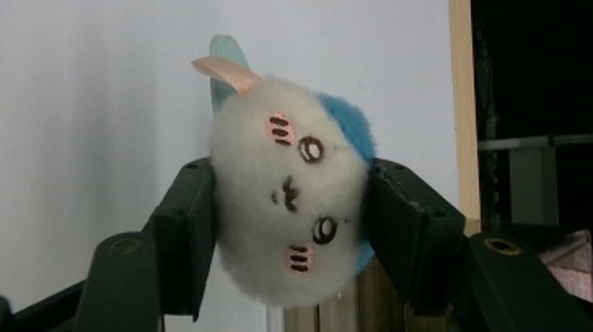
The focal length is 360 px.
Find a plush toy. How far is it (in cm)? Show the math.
Location: (292, 147)
Edges: (279, 78), (311, 302)
Size in the image = √((311 − 279)² + (302 − 78)²) = 226 px
Actual size ≈ 5.3 cm
Depth = focal length × actual size ÷ size in the image = 360 × 5.3 ÷ 226 = 8.4 cm
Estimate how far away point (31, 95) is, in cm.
14.3
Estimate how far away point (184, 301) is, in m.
0.070
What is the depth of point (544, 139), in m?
1.224
